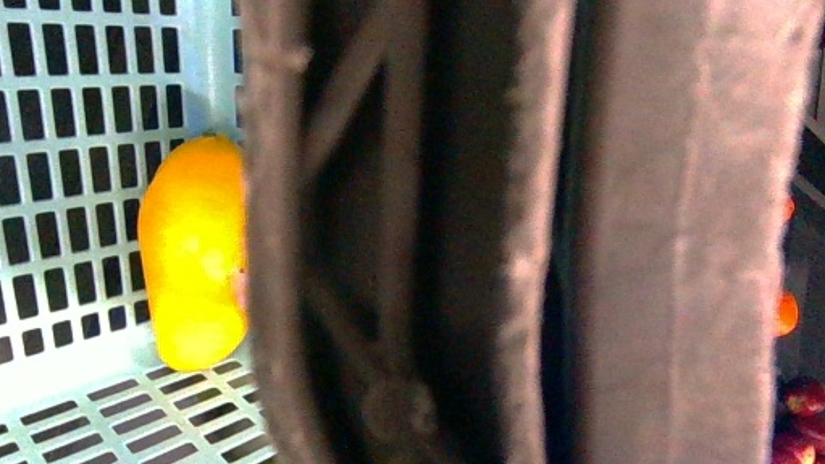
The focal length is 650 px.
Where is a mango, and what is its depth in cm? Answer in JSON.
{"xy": [194, 254], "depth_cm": 27.9}
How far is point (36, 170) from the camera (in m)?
0.280
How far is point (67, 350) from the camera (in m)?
0.306
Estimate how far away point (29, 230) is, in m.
0.284
